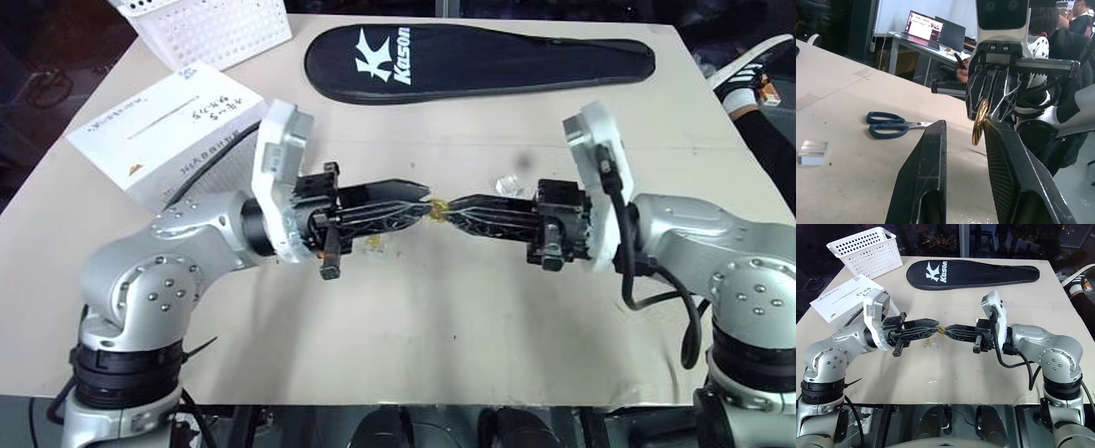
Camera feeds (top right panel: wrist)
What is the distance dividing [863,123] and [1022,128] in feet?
0.934

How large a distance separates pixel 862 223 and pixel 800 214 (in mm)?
61

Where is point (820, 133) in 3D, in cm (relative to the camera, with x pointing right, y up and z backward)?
(-19.4, -3.3, -31.3)

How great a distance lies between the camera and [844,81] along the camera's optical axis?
49.4 centimetres

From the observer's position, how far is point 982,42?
0.172 m

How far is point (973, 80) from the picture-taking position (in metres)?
0.158

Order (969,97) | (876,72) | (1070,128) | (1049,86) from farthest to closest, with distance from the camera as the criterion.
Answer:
(876,72) → (1070,128) → (1049,86) → (969,97)

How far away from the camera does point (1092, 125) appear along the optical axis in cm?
31.4

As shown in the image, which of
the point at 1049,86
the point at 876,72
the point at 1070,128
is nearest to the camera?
the point at 1049,86

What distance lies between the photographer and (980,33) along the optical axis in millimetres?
175

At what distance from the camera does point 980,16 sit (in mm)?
165

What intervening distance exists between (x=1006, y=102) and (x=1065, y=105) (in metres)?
0.242

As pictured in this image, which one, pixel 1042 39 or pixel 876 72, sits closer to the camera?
pixel 1042 39

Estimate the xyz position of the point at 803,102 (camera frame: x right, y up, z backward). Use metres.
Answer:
(-0.259, 0.018, -0.368)

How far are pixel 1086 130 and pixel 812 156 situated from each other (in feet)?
1.327

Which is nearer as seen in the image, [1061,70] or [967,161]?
[1061,70]

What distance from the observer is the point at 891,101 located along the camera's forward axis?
0.479m

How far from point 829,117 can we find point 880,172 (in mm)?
151

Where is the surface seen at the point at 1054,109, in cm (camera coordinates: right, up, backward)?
(19.0, 0.5, -34.9)

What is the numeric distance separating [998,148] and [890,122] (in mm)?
350

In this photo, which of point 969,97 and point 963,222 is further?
point 963,222

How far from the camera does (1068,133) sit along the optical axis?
0.339 meters

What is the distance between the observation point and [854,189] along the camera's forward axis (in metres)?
0.247
